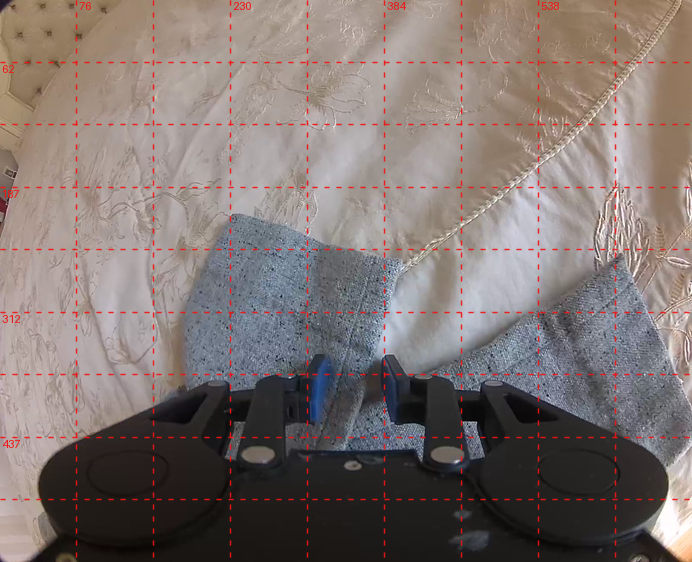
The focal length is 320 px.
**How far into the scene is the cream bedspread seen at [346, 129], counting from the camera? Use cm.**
20.3

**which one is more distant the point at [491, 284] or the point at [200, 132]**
point at [200, 132]

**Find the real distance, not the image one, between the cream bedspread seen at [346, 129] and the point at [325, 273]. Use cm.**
10.7

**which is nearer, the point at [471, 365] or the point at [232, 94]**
point at [471, 365]

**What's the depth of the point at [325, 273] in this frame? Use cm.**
16.8

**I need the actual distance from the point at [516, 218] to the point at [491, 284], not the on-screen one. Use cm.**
4.0

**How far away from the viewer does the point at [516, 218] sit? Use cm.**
15.5

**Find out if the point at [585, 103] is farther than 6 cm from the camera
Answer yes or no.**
yes

